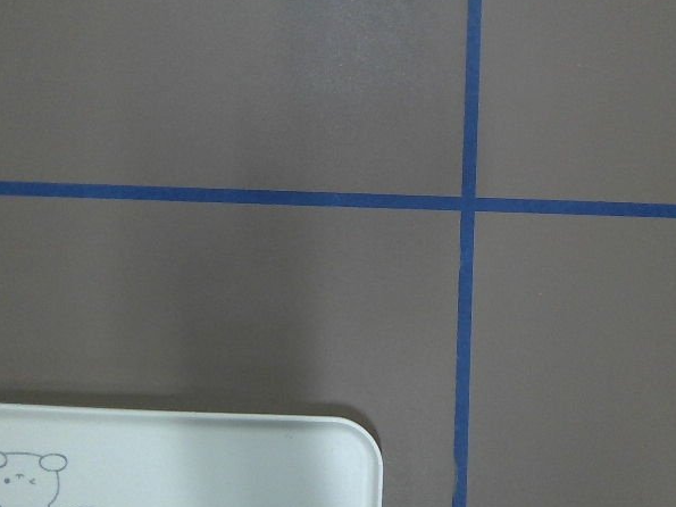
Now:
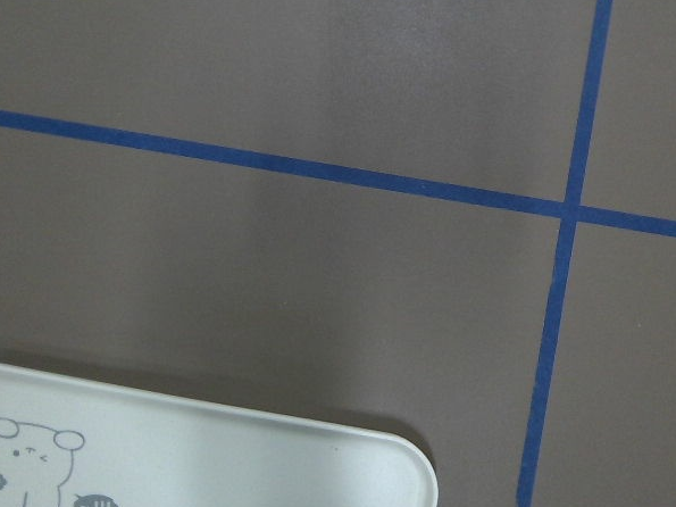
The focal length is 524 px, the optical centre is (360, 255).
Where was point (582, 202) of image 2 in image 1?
[477, 195]
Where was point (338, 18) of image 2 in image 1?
[246, 62]
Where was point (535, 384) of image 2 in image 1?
[458, 357]
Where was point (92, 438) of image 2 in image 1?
[74, 457]
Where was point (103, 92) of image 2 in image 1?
[47, 151]
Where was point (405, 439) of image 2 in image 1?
[350, 420]
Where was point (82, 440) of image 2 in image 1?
[65, 460]
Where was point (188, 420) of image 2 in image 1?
[157, 429]
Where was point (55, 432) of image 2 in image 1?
[39, 457]
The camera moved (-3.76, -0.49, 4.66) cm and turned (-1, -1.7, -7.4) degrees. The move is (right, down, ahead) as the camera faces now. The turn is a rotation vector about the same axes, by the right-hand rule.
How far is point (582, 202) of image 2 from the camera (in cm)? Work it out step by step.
Same point in image 1: (477, 195)
Lens distortion: small
With the camera's turn undone = (477, 195) rotated by (1, 1.7, 7.4) degrees = (501, 202)
Parallax in x = 501 − 582 = -81 px
Pixels from centre = 501 − 360 = 141 px
Depth = (focal length × move right − pixels from centre × move ahead) ÷ parallax = (524 × (-3.76) − 141 × 4.66) ÷ (-81) = (-1970.24 − 657.06) ÷ (-81) = -2627.3 ÷ (-81) = 32.4 cm
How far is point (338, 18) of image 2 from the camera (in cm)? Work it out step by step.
Same point in image 1: (246, 62)
Lens distortion: small
With the camera's turn undone = (246, 62) rotated by (1, 1.7, 7.4) degrees = (288, 40)
Parallax in x = 288 − 338 = -50 px
Pixels from centre = 288 − 360 = -72 px
Depth = (focal length × move right − pixels from centre × move ahead) ÷ parallax = (524 × (-3.76) − (-72) × 4.66) ÷ (-50) = (-1970.24 − (-335.52)) ÷ (-50) = -1634.72 ÷ (-50) = 32.7 cm
